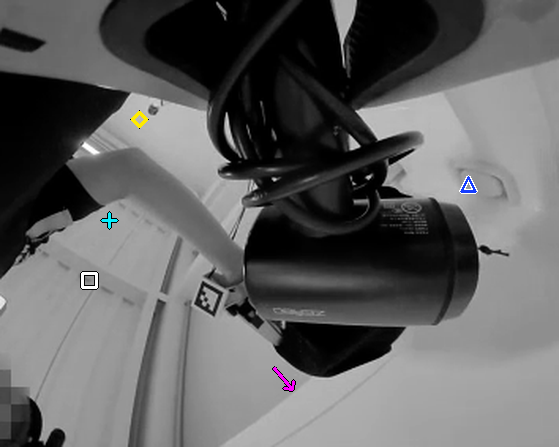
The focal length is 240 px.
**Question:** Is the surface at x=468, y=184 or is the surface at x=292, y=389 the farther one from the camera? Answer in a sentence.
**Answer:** Between the surface at x=468, y=184 and the surface at x=292, y=389, the one lying at greater depth is the surface at x=292, y=389.

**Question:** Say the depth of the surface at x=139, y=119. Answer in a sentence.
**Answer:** Relative to the camera, the surface at x=139, y=119 sits at a depth of 3.82 m.

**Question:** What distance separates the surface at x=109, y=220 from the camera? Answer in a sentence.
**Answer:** The surface at x=109, y=220 has a depth from the camera of 2.96 m.

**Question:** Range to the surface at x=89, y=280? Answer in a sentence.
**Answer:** The surface at x=89, y=280 lies at roughly 2.04 m from the camera.

